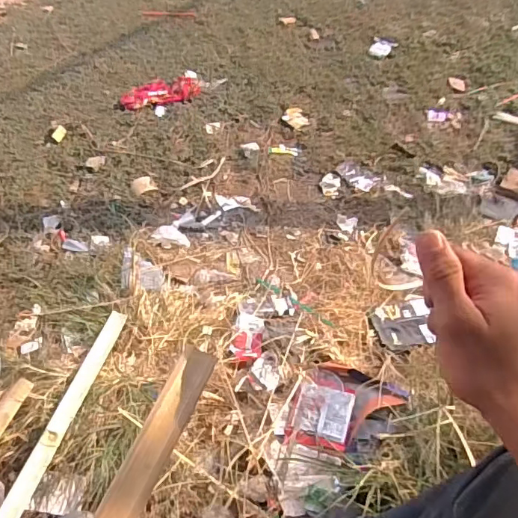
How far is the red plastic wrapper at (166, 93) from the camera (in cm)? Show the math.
Edges: (117, 104), (205, 82)
Real span ≈ 30.8 cm
Span in the image = √((205 − 117)² + (104 − 82)²) = 91 px
Focal length ≈ 470 px
Distance = focal length × real span ÷ span in the image = 470 × 30.8 ÷ 91 = 159.1 cm
